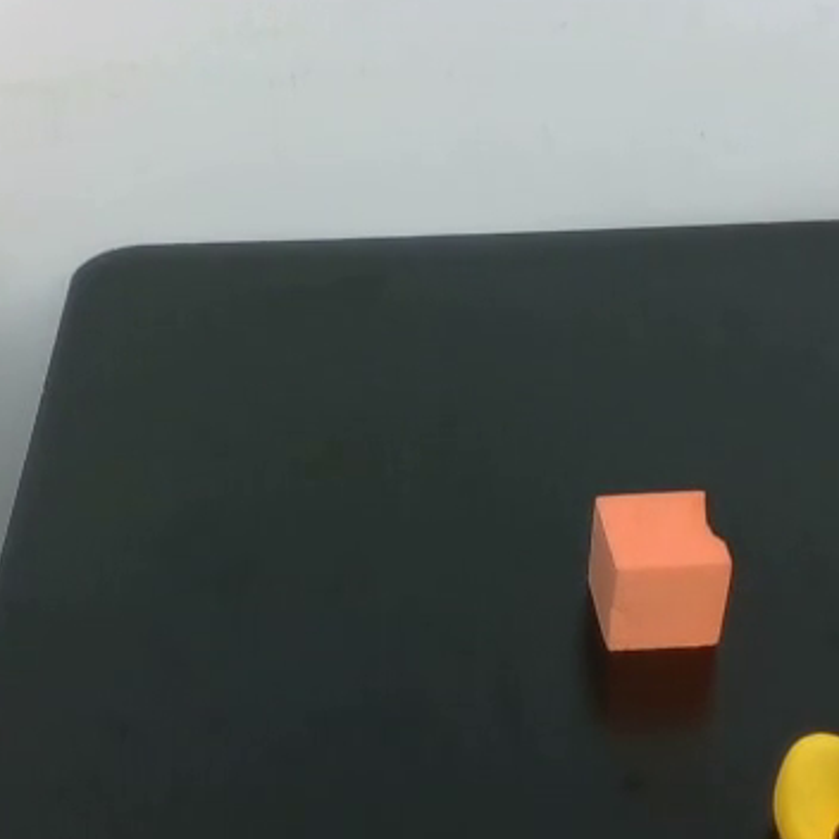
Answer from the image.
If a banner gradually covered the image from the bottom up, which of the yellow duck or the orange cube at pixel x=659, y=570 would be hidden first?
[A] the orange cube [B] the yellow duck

[B]

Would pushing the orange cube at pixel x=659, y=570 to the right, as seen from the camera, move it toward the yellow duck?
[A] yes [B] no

[A]

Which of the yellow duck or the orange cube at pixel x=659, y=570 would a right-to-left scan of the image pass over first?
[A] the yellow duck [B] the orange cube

[A]

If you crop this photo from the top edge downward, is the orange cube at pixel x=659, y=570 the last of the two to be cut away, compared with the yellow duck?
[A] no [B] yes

[A]

